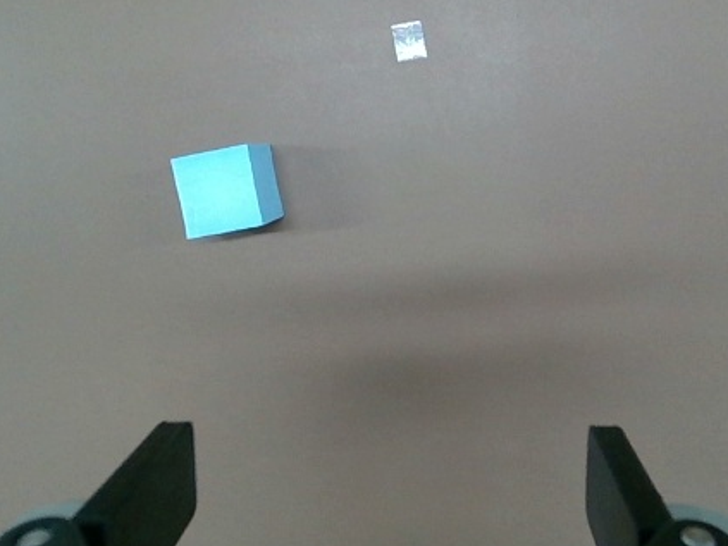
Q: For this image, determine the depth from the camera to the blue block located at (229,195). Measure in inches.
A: The camera is 19.7 inches from the blue block located at (229,195).
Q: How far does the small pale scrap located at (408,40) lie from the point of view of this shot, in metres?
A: About 0.544 metres.
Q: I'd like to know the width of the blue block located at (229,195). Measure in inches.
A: roughly 2.9 inches
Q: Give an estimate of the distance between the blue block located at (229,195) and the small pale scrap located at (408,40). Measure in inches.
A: Looks like 7.4 inches.
